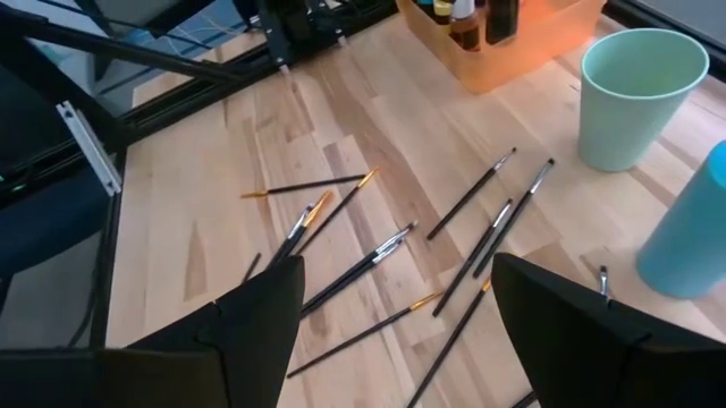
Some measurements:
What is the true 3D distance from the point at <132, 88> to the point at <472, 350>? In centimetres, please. 79.6 centimetres
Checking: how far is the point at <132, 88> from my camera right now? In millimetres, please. 737 millimetres
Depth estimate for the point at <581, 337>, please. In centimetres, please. 6.9 centimetres
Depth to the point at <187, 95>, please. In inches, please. 25.2 inches
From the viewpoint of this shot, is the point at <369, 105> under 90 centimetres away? yes
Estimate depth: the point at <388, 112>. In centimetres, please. 49.2 centimetres
